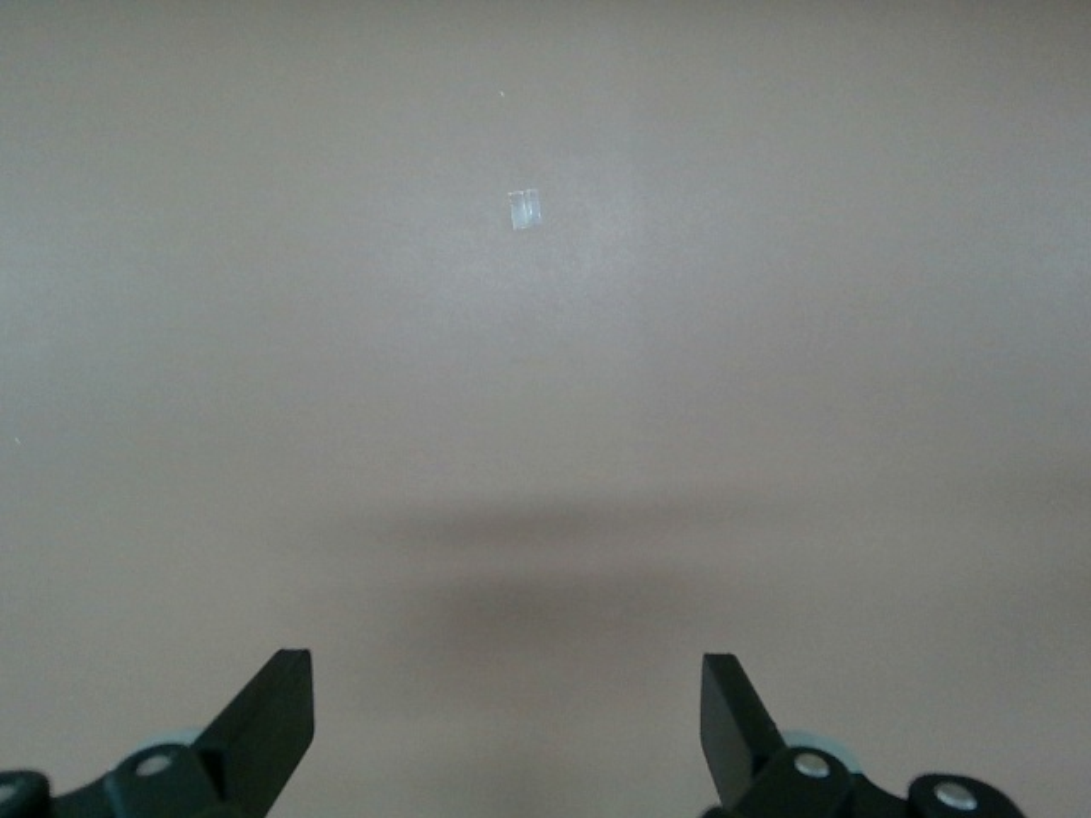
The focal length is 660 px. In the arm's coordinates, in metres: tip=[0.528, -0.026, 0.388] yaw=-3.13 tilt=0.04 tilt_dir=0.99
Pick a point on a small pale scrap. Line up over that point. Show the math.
Small pale scrap: at (524, 200)
Going straight down, the gripper lands at: (548, 435)
Error right in the image ≈ -0.015 m
Error up in the image ≈ 0.190 m
Image right, in the arm's axes = (cos(yaw), sin(yaw)) = (cos(-3.13), sin(-3.13)) = (-1.000, -0.012)
Image up, in the arm's axes = (-sin(yaw), cos(yaw)) = (0.012, -1.000)
Move = error right · image right + error up · image up = -0.015 · (-1.000, -0.012) + 0.190 · (0.012, -1.000) = (0.017, -0.190) m
Goal = tip + move = (0.528, -0.026) + (0.017, -0.190) = (0.545, -0.216) m
Distance to move = √(0.017² + (-0.190)²) = 0.191 m
Lined up before moving (within 0.02 m)? 0.191 ≥ 0.02, so no
